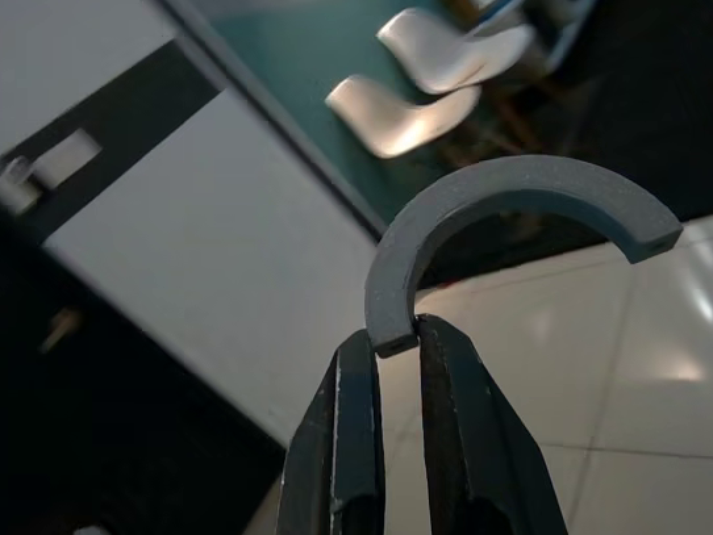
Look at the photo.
- depth gap point <65, 174> vs point <400, 310>: 0.93m
- depth gap point <501, 195> vs point <446, 426>: 0.03m
- depth gap point <388, 285> vs point <529, 459>: 0.03m
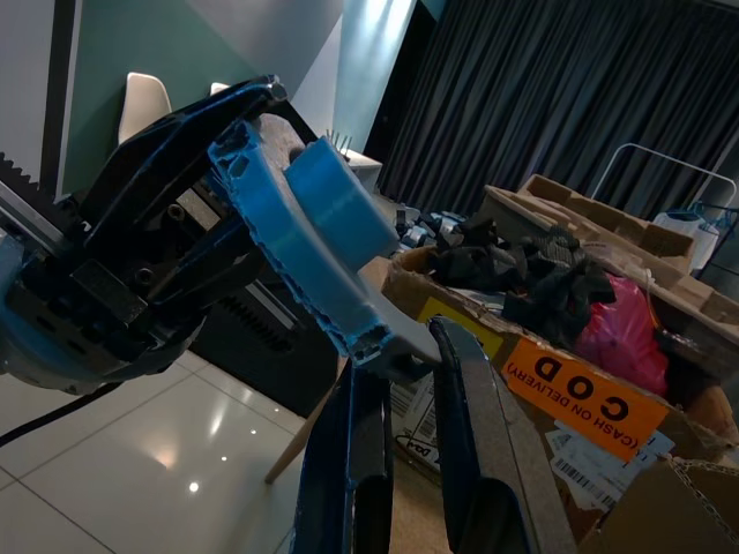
- depth gap point <49, 212> vs point <313, 155>: 0.05m
- depth gap point <537, 383> vs point <261, 179>: 0.29m
- depth gap point <663, 362> vs point <345, 181>: 0.35m
